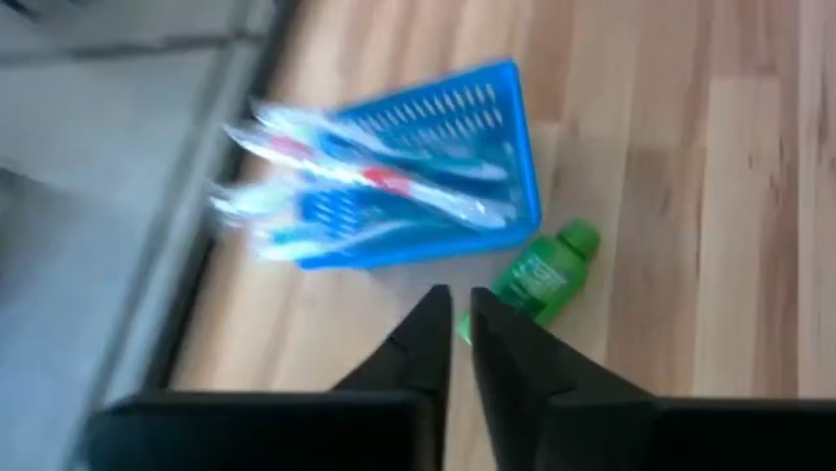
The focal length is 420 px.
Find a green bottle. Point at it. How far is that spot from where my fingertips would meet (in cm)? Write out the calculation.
Where the fingertips would meet: pixel (459, 313), depth: about 11.0 cm
Green bottle: pixel (536, 287), depth: about 25.2 cm
Ahead = object depth - fingertip depth = 25.2 - 11.0 = 14.2 cm
Right of the fingertips: about 5.9 cm
Down from the fingertips: about 0.9 cm
Straight-line distance = sqrt(ahead^2 + right^2 + down^2) = sqrt(14.2^2 + 5.9^2 + 0.9^2) = 15.4 cm
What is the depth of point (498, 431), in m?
0.079
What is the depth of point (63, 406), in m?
1.617
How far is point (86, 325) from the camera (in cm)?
171.5
